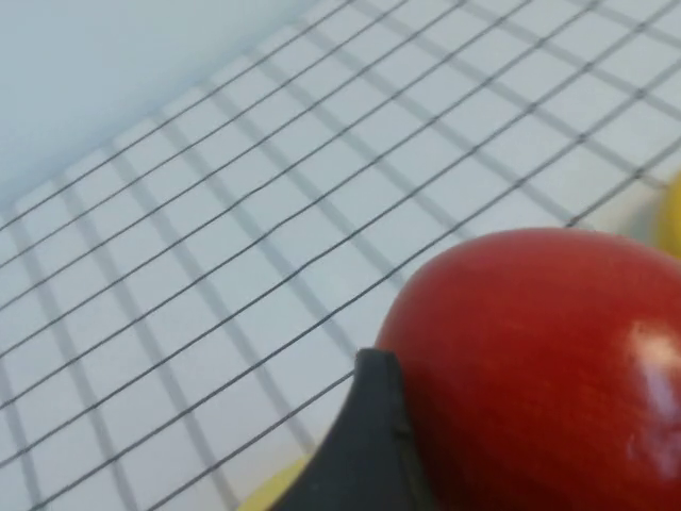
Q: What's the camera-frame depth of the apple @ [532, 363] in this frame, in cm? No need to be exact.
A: 9 centimeters
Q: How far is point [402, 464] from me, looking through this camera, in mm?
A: 79 millimeters
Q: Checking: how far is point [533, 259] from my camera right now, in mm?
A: 100 millimeters
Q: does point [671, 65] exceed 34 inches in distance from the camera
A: no
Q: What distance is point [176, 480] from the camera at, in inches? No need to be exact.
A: 13 inches
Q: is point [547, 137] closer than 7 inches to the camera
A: no
